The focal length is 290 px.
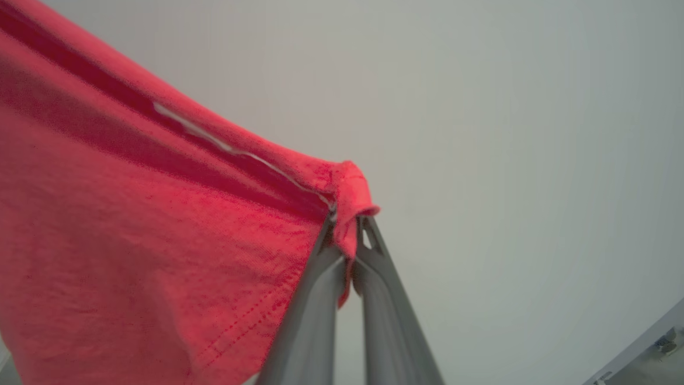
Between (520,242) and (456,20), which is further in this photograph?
(520,242)

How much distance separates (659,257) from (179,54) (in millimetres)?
612

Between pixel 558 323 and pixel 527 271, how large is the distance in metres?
0.08

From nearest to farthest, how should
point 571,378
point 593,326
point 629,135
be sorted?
point 629,135
point 593,326
point 571,378

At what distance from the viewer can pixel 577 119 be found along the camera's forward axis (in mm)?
322

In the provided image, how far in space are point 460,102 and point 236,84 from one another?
11.17 inches

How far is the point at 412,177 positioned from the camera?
395 mm

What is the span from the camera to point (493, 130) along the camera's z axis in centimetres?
34.9

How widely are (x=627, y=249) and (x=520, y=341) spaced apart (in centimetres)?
22.8

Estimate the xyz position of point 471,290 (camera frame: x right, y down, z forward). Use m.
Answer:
(0.193, 0.146, 0.432)

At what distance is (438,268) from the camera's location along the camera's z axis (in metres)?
0.43

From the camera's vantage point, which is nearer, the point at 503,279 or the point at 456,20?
the point at 456,20

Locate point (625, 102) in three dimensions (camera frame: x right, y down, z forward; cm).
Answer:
(31.7, -10.0, 30.7)

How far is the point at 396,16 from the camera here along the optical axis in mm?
327

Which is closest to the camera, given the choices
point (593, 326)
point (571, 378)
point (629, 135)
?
point (629, 135)

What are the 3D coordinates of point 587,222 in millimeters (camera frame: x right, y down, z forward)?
(285, 35, 327)

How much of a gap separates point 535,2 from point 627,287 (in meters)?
0.34

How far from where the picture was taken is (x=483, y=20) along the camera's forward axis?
31.3cm

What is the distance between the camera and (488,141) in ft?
1.16

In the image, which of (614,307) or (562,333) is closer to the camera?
(614,307)

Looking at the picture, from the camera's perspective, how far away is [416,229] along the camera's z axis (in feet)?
1.38

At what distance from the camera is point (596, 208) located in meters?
0.32

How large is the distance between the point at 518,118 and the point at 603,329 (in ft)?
0.98
